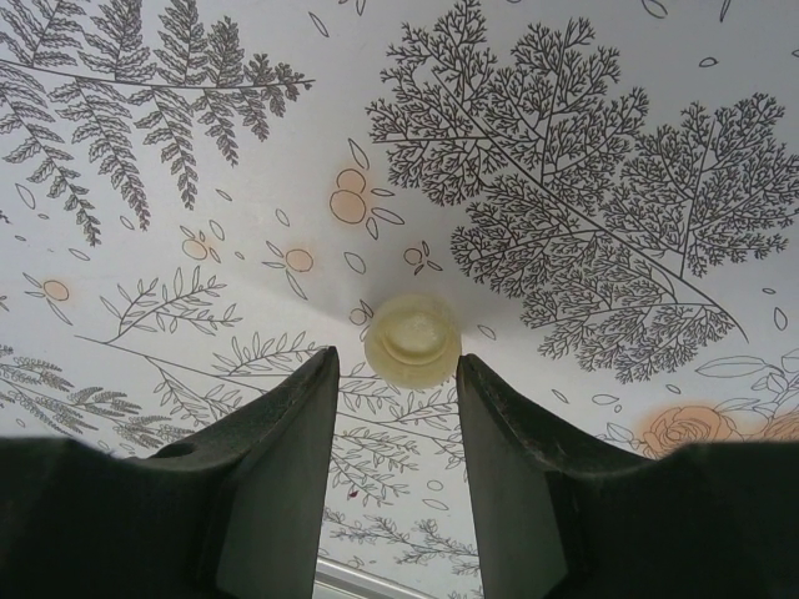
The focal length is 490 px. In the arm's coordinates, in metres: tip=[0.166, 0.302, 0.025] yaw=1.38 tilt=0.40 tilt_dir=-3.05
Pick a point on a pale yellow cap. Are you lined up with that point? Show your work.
Pale yellow cap: pixel (413, 337)
Going straight down, the gripper lands at: (400, 343)
Error right in the picture: about 0.005 m
Error up in the picture: about 0.002 m
Picture right, in the arm's axes = (cos(yaw), sin(yaw)) = (cos(1.38), sin(1.38)) = (0.190, 0.982)
Picture up, in the arm's axes = (-sin(yaw), cos(yaw)) = (-0.982, 0.190)
Move = error right * picture right + error up * picture up = 0.005 * (0.190, 0.982) + 0.002 * (-0.982, 0.190) = (-0.001, 0.005) m
Target = tip + move = (0.166, 0.302) + (-0.001, 0.005) = (0.165, 0.307) m
Distance to move = sqrt((-0.001)^2 + 0.005^2) = 0.005 m
Lined up (within 0.02 m)? 0.005 < 0.02, so yes
